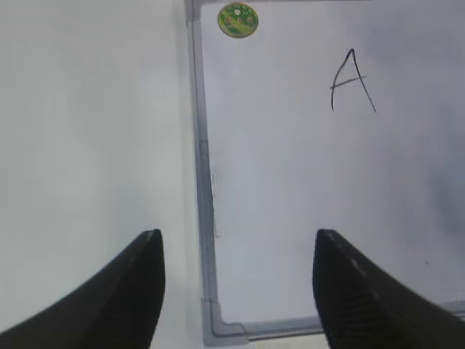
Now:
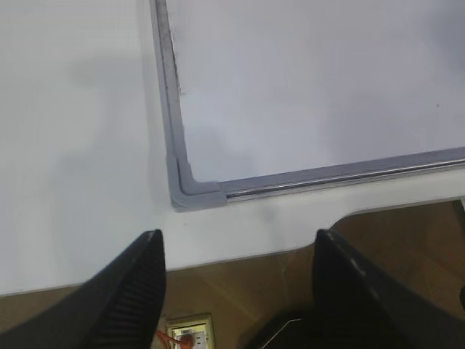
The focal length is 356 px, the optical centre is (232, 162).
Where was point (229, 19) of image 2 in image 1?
[260, 164]
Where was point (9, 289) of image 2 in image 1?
out of view
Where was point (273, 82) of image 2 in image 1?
[292, 232]
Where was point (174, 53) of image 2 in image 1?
[212, 194]
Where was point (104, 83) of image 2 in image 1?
[152, 217]
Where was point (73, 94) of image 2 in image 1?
[126, 226]
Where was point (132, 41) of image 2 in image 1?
[177, 175]
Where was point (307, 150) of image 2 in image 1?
hidden
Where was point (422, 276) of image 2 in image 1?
hidden
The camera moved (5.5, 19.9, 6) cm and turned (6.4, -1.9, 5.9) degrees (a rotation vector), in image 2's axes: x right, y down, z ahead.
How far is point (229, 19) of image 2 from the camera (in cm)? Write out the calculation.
Match in image 1: (260, 164)
Lens distortion: small
Corrected for the turn = (260, 164) rotated by (-6.4, 1.9, -5.9) degrees = (274, 200)
Disparity in y = 200 - 19 = 181 px
Pixels from centre = 200 - 162 = 38 px
Depth = (focal length * move down - pixels from centre * move ahead) / disparity = (356 * 19.9 - 38 * 6) / 181 = (7084.4 - 228) / 181 = 6856.4 / 181 = 37.9 cm
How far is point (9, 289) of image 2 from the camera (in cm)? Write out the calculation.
Match in image 1: out of view, so can't triangulate
Estimated depth ~ 27.9 cm
